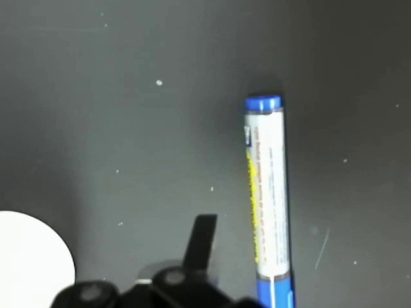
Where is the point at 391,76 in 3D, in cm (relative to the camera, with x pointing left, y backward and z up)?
(-8.9, -22.0, 3.7)

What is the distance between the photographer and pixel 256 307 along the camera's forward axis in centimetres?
9.4

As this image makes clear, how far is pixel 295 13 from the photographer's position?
0.222 meters

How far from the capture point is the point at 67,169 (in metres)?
0.257

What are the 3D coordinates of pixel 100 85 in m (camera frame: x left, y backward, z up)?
(0.051, -0.244, 0.034)

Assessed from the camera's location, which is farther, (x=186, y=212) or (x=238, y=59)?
(x=186, y=212)

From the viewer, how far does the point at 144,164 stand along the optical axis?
0.250 meters

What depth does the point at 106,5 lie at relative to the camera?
23.5 centimetres

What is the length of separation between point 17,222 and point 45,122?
5.4 centimetres

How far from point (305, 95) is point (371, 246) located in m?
0.088

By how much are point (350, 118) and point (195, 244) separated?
0.416 ft

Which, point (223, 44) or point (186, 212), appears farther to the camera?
point (186, 212)

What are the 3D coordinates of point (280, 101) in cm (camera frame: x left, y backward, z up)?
(-3.5, -22.1, 2.5)

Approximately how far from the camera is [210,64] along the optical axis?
23.3cm

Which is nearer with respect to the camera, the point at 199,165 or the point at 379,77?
the point at 379,77

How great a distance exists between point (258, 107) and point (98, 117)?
84 mm

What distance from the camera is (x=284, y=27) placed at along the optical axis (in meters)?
0.224

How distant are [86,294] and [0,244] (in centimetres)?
14.1

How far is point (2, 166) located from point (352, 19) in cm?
19.4

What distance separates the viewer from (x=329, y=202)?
23.9 centimetres

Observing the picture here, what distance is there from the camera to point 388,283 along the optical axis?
24.4 centimetres
